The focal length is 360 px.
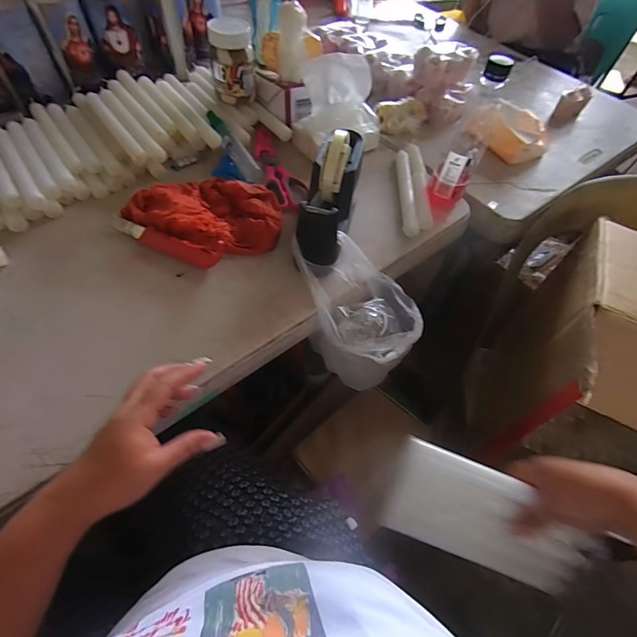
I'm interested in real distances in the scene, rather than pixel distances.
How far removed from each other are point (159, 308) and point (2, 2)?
589mm

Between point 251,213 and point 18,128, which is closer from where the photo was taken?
point 251,213

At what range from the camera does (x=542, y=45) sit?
1.139 metres

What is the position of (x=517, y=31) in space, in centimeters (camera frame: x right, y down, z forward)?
(62.2, -89.8, 114.0)

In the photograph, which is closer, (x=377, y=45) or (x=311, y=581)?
(x=311, y=581)

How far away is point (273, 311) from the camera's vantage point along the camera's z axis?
46.4 cm

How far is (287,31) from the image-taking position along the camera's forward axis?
24.54 inches

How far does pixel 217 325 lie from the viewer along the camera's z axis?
1.471 feet

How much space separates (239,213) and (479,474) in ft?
1.477

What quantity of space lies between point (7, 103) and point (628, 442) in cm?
121.2

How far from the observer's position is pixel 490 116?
2.166 feet

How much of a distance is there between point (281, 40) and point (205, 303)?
1.644 feet

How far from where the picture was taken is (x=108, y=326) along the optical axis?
0.431 m

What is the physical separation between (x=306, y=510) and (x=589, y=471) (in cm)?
29.9

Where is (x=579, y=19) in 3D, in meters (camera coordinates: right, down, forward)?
(0.748, -0.858, 1.046)

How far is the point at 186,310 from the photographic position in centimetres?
45.6

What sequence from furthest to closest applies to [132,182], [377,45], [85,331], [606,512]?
[377,45] > [132,182] > [85,331] > [606,512]

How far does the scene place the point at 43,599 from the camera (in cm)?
26.6

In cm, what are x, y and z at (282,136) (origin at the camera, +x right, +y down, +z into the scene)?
(-6.3, -32.3, 64.4)

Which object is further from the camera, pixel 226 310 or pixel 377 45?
pixel 377 45

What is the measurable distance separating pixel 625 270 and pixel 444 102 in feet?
1.461

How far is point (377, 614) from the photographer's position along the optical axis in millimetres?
192

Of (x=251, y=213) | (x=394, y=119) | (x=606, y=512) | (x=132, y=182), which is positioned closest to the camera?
(x=606, y=512)
